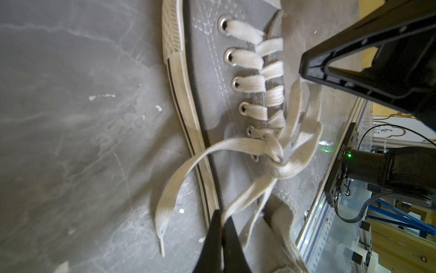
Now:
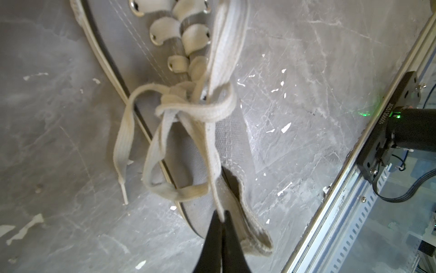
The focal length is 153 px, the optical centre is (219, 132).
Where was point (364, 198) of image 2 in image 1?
[328, 219]
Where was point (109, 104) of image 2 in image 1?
[165, 132]
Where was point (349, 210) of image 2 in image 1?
[318, 230]
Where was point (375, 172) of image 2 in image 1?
[336, 198]
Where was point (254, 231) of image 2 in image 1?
[293, 258]
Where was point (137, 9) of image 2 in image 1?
[230, 60]
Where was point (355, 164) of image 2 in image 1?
[323, 191]
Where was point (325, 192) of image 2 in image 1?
[306, 215]
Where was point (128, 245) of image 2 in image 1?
out of view
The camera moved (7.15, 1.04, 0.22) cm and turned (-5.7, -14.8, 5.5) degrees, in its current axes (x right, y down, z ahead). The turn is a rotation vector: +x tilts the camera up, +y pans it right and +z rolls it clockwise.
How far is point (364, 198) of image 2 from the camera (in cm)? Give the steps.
Same point in image 1: (328, 219)
Lens distortion: small, but non-square pixels can throw off triangulation
Estimated depth ≈ 27.0 cm
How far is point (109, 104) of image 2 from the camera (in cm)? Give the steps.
Same point in image 1: (165, 132)
Lens distortion: small
Without the rotation = (165, 132) rotated by (5.7, 14.8, -5.5) degrees = (206, 120)
Disparity in x = 206 - 109 = 97 px
Pixels from centre = 206 - 219 = -13 px
Depth = (focal length × move right - pixels from centre × move ahead) / disparity = (153 × 7.15 - (-13) × 0.22) / 97 = (1093.95 - (-2.86)) / 97 = 1096.81 / 97 = 11.3 cm
